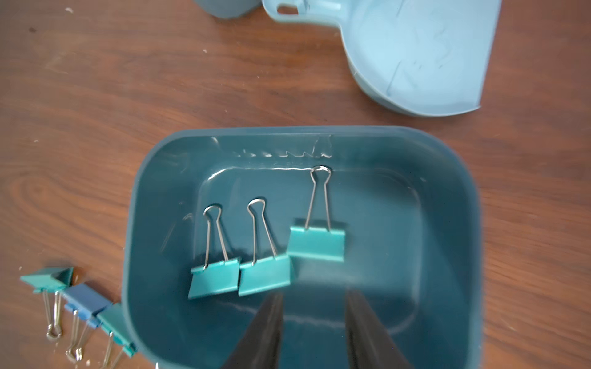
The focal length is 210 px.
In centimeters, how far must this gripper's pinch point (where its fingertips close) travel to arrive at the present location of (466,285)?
10.3

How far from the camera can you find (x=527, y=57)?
18.1cm

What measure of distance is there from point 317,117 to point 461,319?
0.181 meters

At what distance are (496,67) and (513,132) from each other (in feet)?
0.189

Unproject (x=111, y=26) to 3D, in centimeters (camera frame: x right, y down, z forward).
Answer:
(-25.7, -20.0, 28.0)

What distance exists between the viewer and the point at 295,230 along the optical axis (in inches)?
7.59

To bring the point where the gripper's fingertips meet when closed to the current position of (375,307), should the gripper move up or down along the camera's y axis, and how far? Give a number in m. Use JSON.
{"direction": "down", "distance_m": 0.047}

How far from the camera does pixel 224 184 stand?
0.217 m

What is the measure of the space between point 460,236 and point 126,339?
32.8cm

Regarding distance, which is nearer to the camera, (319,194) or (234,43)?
(319,194)

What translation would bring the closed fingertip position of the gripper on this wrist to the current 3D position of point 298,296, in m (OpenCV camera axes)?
(-0.004, 0.046, 0.098)

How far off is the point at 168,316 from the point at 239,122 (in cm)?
19.4

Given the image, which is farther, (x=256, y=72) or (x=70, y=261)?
(x=70, y=261)

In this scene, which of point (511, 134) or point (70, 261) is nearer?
point (511, 134)

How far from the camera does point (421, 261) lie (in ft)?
0.571

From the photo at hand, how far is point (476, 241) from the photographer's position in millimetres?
122

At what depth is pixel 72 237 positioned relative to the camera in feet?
0.848

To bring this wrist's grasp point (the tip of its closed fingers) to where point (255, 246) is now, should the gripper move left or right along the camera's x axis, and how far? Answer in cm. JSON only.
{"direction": "left", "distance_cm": 4.5}

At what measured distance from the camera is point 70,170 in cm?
27.0

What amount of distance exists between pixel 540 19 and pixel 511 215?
0.540 feet

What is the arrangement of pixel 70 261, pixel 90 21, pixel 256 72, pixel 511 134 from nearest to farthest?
pixel 511 134, pixel 256 72, pixel 70 261, pixel 90 21

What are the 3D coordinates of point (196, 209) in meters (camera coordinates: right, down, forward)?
(-0.110, 0.024, 0.217)

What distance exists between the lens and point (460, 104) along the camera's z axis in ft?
0.597

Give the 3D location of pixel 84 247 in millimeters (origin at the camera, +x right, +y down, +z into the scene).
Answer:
(-267, 72, 254)

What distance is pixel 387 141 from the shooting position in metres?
0.142

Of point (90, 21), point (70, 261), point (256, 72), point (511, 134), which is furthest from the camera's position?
point (90, 21)
